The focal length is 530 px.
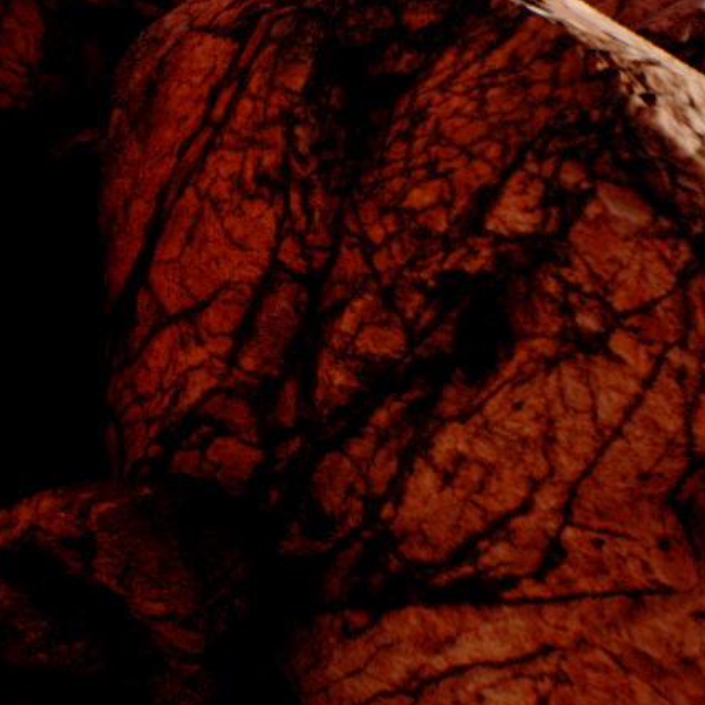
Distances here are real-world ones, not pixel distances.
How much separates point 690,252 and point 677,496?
407cm

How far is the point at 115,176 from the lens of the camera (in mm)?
13476

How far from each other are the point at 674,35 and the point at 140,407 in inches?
865

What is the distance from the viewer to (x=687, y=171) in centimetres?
758

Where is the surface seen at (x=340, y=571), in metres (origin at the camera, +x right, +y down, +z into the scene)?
(-0.25, 4.12, 10.82)

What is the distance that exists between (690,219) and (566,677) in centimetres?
741

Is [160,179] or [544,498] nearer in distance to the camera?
[544,498]

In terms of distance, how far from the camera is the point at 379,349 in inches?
335

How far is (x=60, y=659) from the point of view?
8894 mm

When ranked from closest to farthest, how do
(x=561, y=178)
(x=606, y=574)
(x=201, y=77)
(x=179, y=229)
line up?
(x=561, y=178), (x=606, y=574), (x=179, y=229), (x=201, y=77)

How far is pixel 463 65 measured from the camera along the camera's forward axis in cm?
875

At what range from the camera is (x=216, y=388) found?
975 centimetres

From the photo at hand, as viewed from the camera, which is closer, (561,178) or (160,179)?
(561,178)

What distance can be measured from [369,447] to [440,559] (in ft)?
7.87

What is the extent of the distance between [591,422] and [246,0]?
11.6m

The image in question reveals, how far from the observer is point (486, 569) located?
9.68 meters

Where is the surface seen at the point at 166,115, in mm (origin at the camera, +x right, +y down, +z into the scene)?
(-4409, -5637, 11833)

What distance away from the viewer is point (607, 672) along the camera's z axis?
9.12m

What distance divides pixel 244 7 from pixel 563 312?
942 cm

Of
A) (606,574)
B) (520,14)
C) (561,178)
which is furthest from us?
(606,574)

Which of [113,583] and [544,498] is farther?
[544,498]

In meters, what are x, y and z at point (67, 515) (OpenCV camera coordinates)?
(-4.41, 2.45, 8.44)

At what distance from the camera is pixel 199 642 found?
30.0ft
